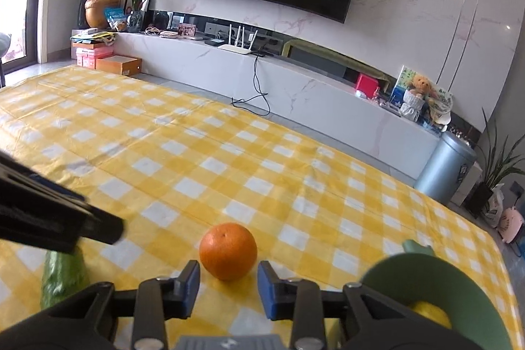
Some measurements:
Question: Is the orange small enough across to fit a 8 centimetres opening?
Answer: yes

Question: Could you figure out which of the checked table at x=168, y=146 and the orange is farther away?
Answer: the checked table

Question: Say the depth of the green fruit.
Answer: 15.2 centimetres

